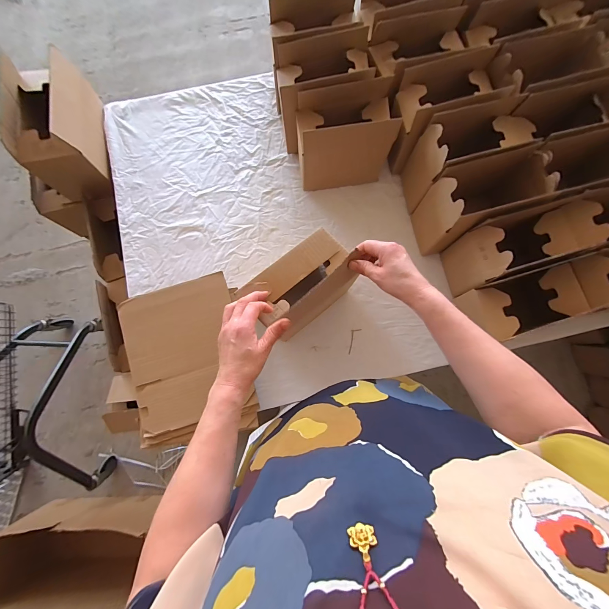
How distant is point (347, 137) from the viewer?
614mm

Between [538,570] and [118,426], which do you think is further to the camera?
[118,426]

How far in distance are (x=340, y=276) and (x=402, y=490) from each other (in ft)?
1.04

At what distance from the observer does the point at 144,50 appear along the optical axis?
1.63 meters

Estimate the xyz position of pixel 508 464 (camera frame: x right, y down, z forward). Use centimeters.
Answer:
(16.3, 12.8, 23.2)

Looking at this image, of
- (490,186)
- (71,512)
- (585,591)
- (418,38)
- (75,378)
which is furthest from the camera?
(75,378)

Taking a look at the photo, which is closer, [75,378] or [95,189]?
[95,189]

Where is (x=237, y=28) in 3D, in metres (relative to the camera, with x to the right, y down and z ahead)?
(-0.425, -1.743, 1.834)

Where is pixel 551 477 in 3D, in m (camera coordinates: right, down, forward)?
(0.181, 0.127, 0.213)

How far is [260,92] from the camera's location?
768mm

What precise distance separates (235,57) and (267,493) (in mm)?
2135

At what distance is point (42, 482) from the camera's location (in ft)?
4.48

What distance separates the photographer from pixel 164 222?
701 millimetres

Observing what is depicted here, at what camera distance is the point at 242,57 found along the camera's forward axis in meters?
1.66

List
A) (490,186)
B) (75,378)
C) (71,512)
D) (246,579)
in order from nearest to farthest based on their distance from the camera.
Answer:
(246,579), (490,186), (71,512), (75,378)

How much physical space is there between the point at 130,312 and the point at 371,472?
56.6 centimetres

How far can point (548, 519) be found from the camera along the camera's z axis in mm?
178

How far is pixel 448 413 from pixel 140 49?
2.29 meters

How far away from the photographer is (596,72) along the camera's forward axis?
0.58 meters

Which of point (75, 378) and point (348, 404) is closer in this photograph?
point (348, 404)

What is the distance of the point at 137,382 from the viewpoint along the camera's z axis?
606 mm

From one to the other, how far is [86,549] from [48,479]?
1.453 feet

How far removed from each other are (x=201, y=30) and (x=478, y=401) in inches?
88.48
